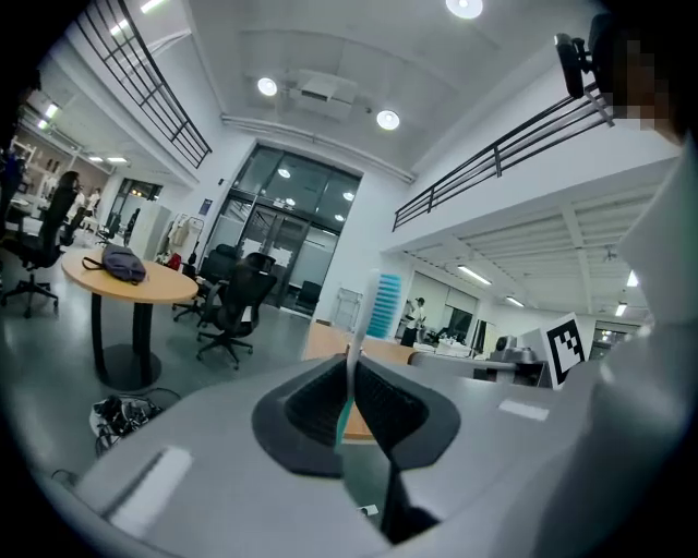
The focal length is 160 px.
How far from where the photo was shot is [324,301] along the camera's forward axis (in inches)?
166.87

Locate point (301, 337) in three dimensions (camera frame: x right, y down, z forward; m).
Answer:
(-0.870, 1.189, 2.950)

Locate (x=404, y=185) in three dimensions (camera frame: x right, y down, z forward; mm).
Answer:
(1827, -2879, 4767)

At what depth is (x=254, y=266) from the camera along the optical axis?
137.4 centimetres

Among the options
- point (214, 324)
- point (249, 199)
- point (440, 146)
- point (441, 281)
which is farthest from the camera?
point (441, 281)

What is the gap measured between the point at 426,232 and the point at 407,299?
2.659 m

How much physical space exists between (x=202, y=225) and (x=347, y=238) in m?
4.042

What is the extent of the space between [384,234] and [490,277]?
3.201 meters

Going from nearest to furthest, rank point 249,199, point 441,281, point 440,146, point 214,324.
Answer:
point 214,324
point 440,146
point 249,199
point 441,281

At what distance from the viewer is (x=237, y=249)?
4.022 metres

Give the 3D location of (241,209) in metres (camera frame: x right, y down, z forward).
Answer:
(-3.070, -1.897, 4.116)

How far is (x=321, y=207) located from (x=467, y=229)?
381.8 centimetres

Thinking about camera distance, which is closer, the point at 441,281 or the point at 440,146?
the point at 440,146

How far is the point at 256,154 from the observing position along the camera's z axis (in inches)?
165.37

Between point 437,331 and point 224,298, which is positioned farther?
point 437,331

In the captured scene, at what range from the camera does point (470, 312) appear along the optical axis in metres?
5.227

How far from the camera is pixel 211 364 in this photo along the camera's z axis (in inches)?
48.65

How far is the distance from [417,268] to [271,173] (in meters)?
5.336

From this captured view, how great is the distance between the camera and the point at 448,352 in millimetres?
4071

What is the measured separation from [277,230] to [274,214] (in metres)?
0.501

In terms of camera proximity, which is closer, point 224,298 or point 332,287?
point 224,298

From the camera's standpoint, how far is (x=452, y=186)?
2.533 metres

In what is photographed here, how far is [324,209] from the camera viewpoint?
459.1 cm
